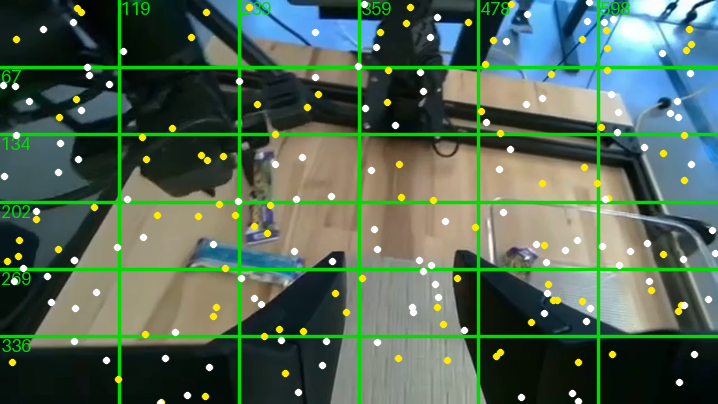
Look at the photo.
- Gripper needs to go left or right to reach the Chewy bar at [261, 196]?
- left
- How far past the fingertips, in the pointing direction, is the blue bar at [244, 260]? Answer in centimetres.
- 27.8 centimeters
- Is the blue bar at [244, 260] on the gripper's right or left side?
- left
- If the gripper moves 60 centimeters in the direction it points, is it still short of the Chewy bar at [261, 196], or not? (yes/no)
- no
